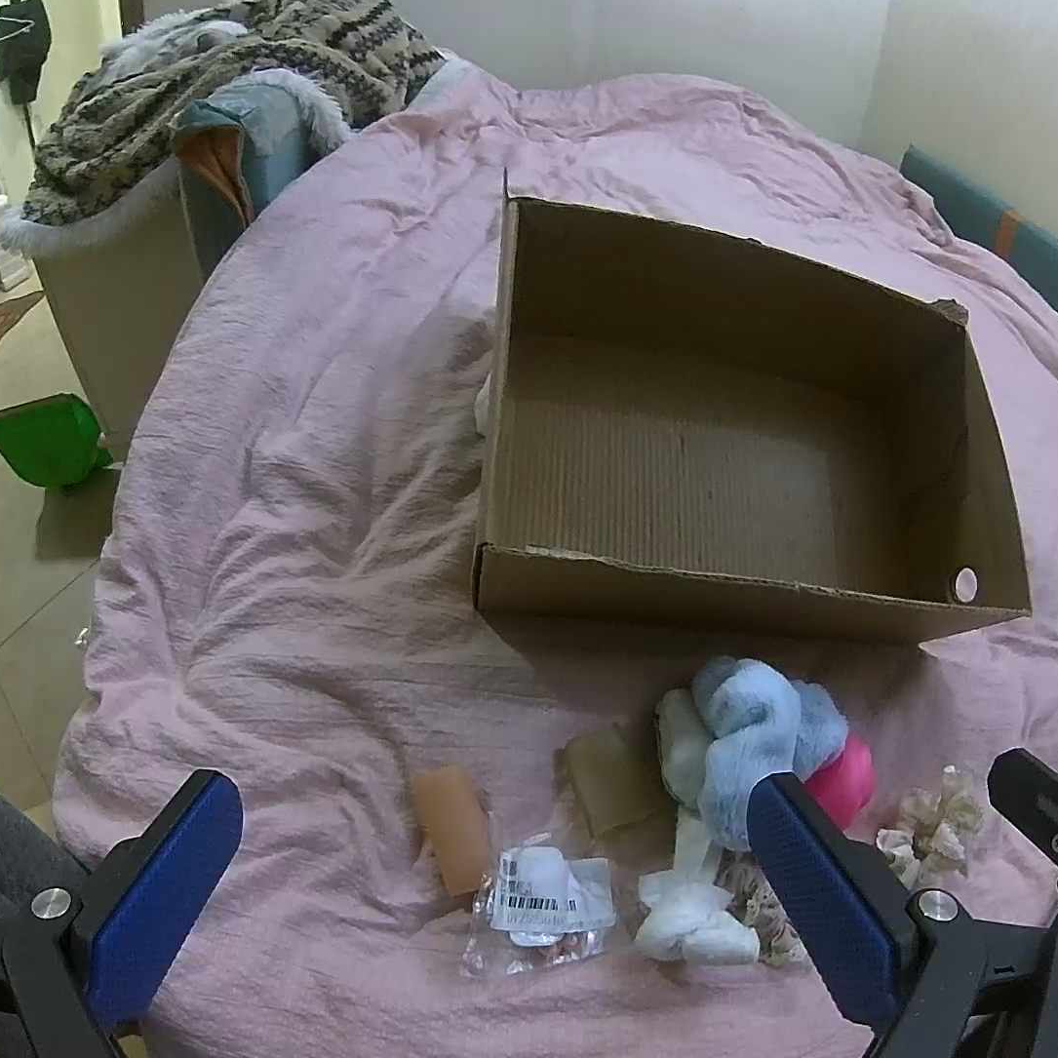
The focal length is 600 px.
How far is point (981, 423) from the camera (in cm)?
25.1
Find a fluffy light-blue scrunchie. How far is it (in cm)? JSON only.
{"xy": [748, 725], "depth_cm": 19.5}
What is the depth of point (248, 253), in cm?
39.8
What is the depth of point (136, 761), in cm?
23.5
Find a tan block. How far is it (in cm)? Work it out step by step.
Pixel: (450, 828)
Endpoints: (424, 841), (488, 818)
Span in the image = √((488 − 424)² + (841 − 818)²) = 68 px
Real span ≈ 2.7 cm
Depth = focal length × real span / span in the image = 600 × 2.7 / 68 = 23.8 cm
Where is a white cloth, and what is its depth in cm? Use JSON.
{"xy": [689, 920], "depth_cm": 18.5}
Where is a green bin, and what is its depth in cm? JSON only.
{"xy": [51, 438], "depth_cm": 84.6}
